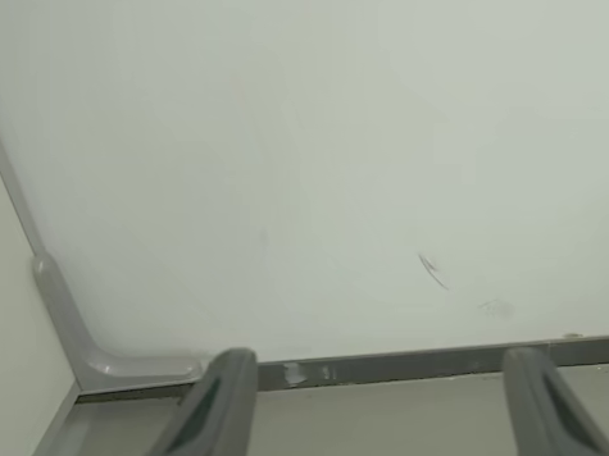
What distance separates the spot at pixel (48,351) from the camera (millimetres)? It's 836 millimetres away.
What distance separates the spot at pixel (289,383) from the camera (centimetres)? Depth: 92.7 centimetres.
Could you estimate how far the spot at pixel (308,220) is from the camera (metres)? Roughly 0.816 metres from the viewpoint.
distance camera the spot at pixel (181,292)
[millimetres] 881 millimetres.
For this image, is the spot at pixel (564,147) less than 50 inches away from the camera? Yep.
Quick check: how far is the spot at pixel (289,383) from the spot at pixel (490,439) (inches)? It comes to 12.2 inches.
